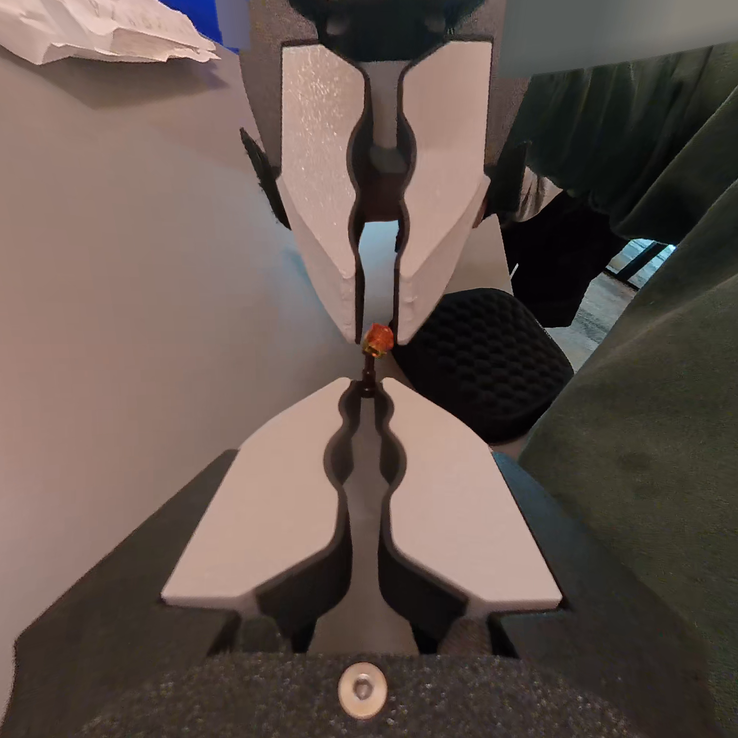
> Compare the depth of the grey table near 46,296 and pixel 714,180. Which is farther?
Pixel 714,180
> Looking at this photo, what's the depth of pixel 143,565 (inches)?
2.5 in
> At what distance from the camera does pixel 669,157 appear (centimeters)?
29.8 cm
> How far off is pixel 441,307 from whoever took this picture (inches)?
12.8 in
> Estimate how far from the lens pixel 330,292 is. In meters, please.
0.133 m
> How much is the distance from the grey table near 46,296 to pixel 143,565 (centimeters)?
19.6 cm
